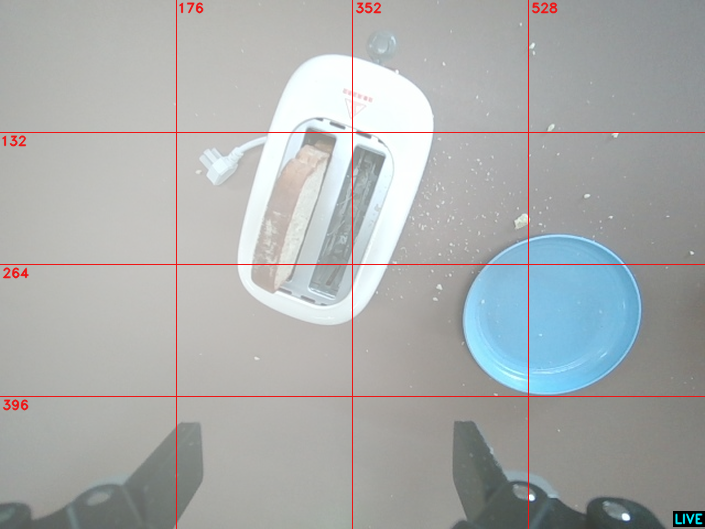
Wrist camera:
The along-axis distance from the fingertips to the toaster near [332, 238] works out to 21.0 centimetres.
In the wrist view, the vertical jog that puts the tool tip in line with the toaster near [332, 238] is 7.0 centimetres up.
